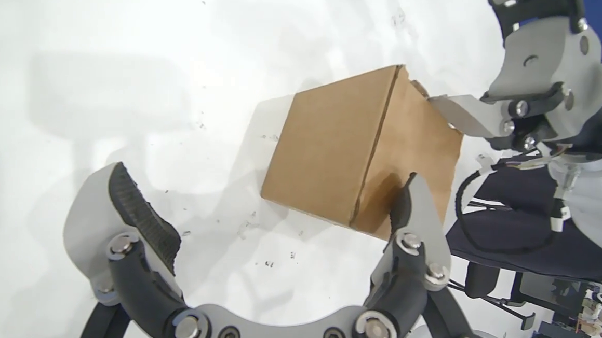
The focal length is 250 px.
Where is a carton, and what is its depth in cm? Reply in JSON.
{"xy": [351, 157], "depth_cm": 11.6}
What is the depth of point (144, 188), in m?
0.133
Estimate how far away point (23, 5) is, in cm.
9.9
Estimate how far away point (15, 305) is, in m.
0.105
